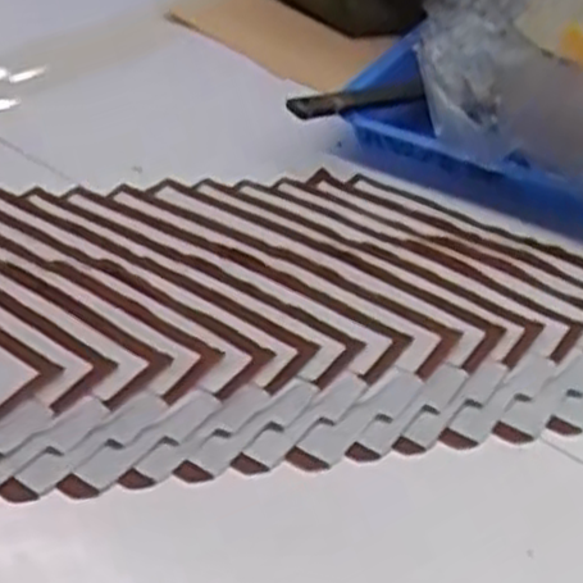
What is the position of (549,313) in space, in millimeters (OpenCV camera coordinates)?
(150, 13, 536)

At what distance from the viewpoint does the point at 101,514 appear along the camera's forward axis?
0.43 metres

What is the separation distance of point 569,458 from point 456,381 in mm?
71

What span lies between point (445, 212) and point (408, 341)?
13.8 cm

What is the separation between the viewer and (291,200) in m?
0.62

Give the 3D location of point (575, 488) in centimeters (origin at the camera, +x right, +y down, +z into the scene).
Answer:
(13.9, 9.6, 44.6)

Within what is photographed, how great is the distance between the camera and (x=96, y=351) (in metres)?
0.50

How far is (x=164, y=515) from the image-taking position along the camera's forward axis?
0.42 m

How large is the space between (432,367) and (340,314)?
0.06 metres

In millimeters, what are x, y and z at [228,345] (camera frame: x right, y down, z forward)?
(-33, 29, 497)

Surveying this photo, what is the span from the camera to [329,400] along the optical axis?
47.8 centimetres

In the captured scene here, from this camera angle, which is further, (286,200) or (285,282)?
(286,200)

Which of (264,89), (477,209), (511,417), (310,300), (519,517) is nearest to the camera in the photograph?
(519,517)

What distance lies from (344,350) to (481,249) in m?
0.13

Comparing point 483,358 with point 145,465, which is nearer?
point 145,465

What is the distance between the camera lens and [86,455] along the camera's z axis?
1.471ft

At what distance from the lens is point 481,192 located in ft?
2.04

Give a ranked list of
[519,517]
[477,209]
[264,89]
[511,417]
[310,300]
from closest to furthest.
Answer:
[519,517], [511,417], [310,300], [477,209], [264,89]

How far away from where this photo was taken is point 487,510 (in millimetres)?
430

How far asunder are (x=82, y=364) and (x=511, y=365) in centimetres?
22.7

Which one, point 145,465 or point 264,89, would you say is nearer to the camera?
point 145,465

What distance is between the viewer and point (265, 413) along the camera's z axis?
18.54 inches

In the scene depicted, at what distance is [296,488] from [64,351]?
145 mm
